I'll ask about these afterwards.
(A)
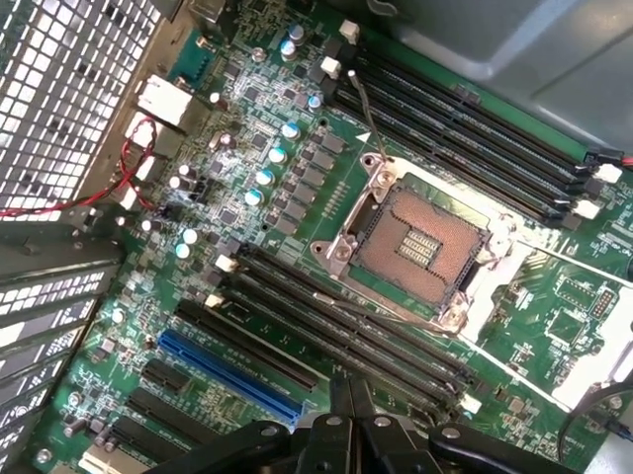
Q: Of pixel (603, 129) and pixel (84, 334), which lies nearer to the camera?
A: pixel (603, 129)
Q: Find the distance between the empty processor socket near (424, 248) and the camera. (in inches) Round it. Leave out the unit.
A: 8
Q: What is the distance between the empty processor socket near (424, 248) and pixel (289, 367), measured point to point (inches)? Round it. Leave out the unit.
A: 4
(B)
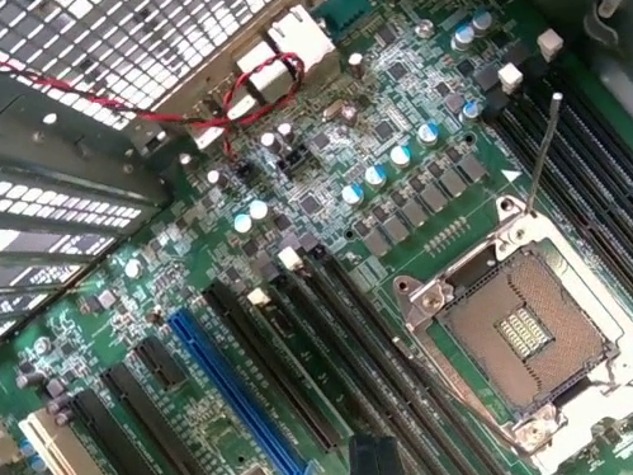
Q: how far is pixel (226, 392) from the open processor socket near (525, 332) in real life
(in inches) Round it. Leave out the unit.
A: 5
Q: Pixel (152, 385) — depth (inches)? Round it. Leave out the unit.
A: 9
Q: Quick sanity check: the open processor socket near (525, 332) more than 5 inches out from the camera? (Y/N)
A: Y
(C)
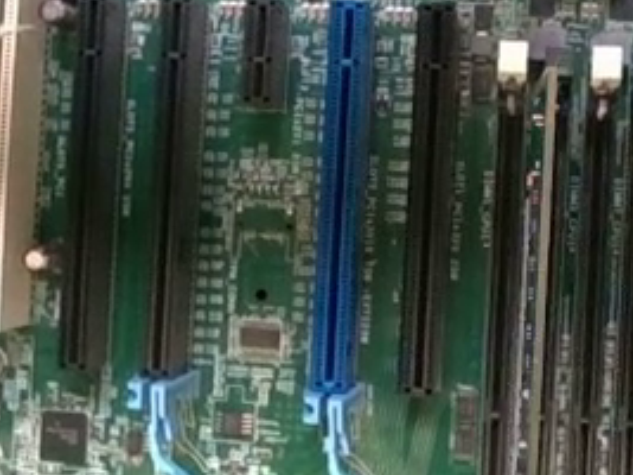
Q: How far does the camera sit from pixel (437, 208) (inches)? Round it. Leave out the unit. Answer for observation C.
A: 9
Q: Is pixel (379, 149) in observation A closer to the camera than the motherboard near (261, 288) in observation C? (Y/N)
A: Y
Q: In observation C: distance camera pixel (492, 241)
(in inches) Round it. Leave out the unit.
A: 9
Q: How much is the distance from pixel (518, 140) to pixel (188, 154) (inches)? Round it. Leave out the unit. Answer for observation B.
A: 6
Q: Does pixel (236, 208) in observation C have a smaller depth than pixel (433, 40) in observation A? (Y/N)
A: N
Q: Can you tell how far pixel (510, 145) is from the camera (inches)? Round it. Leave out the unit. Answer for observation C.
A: 8
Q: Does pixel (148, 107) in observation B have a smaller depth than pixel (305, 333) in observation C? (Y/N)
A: Y
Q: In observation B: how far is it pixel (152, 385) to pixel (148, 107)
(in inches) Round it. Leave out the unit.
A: 5
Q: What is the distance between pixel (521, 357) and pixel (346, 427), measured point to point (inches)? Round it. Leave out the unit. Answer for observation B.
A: 3
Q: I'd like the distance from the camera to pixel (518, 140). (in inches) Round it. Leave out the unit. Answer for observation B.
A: 8
